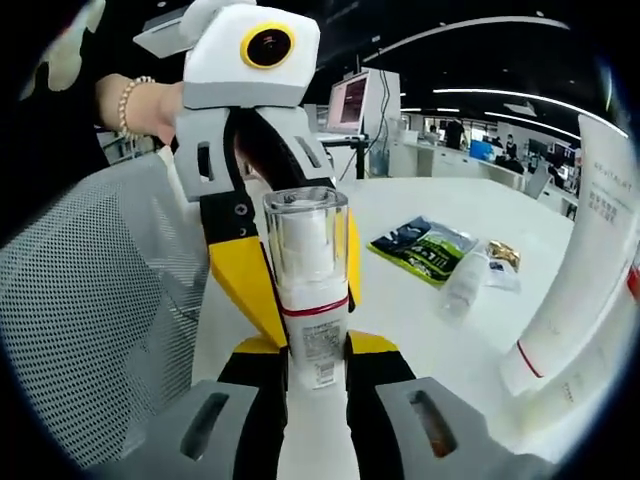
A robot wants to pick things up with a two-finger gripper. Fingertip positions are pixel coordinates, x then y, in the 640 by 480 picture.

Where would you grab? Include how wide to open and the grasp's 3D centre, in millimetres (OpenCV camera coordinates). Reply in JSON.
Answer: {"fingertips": [[437, 272], [489, 297]], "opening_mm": 70, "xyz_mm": [158, 47, 184]}

